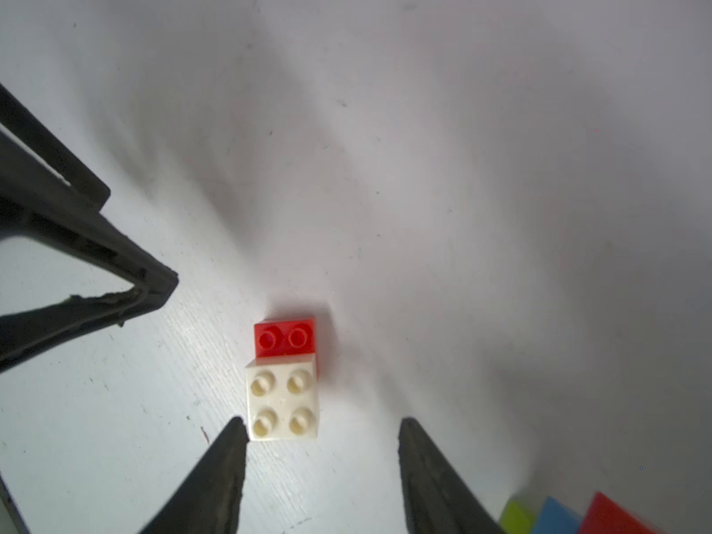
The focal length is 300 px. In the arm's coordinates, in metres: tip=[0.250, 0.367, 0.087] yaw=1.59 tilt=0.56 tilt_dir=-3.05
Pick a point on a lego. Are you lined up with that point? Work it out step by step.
Lego: at (281, 377)
Going straight down, the gripper lands at: (321, 392)
Error right in the picture: about -0.018 m
Error up in the picture: about 0.006 m
Picture right, in the arm's axes = (cos(yaw), sin(yaw)) = (cos(1.59), sin(1.59)) = (-0.019, 1.000)
Picture up, in the arm's axes = (-sin(yaw), cos(yaw)) = (-1.000, -0.019)
Move = error right * picture right + error up * picture up = -0.018 * (-0.019, 1.000) + 0.006 * (-1.000, -0.019) = (-0.006, -0.018) m
Goal = tip + move = (0.250, 0.367) + (-0.006, -0.018) = (0.244, 0.349) m
Distance to move = sqrt((-0.006)^2 + (-0.018)^2) = 0.019 m
Lined up (within 0.02 m)? 0.019 < 0.02, so yes
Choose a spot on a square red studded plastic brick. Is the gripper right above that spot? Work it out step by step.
Square red studded plastic brick: at (287, 338)
Going straight down, the gripper lands at: (321, 392)
Error right in the picture: about -0.019 m
Error up in the picture: about 0.020 m
Picture right, in the arm's axes = (cos(yaw), sin(yaw)) = (cos(1.59), sin(1.59)) = (-0.019, 1.000)
Picture up, in the arm's axes = (-sin(yaw), cos(yaw)) = (-1.000, -0.019)
Move = error right * picture right + error up * picture up = -0.019 * (-0.019, 1.000) + 0.020 * (-1.000, -0.019) = (-0.020, -0.019) m
Goal = tip + move = (0.250, 0.367) + (-0.020, -0.019) = (0.230, 0.348) m
Distance to move = sqrt((-0.020)^2 + (-0.019)^2) = 0.028 m
Lined up (within 0.02 m)? 0.028 >= 0.02, so no
